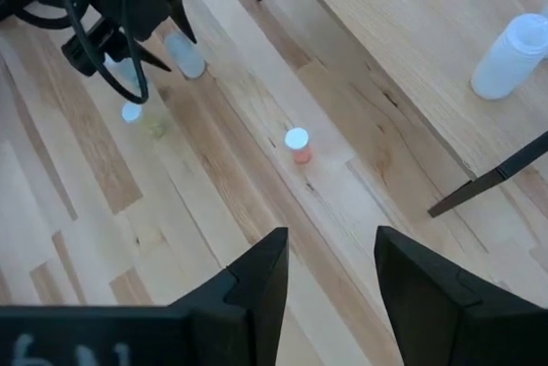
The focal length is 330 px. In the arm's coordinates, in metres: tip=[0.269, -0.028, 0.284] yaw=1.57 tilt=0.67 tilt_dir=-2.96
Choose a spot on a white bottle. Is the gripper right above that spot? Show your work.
White bottle: at (525, 42)
Spot straight below the gripper: (347, 273)
Gap right in the picture ≈ 0.127 m
Gap up in the picture ≈ 0.139 m
Picture right, in the arm's axes = (cos(yaw), sin(yaw)) = (cos(1.57), sin(1.57)) = (0.001, 1.000)
Picture up, in the arm's axes = (-sin(yaw), cos(yaw)) = (-1.000, 0.001)
Move = gap right * picture right + gap up * picture up = 0.127 * (0.001, 1.000) + 0.139 * (-1.000, 0.001) = (-0.139, 0.127) m
Target = tip + move = (0.269, -0.028) + (-0.139, 0.127) = (0.130, 0.099) m
Length of the move = sqrt((-0.139)^2 + 0.127^2) = 0.188 m
Lined up (within 0.02 m)? 0.188 >= 0.02, so no
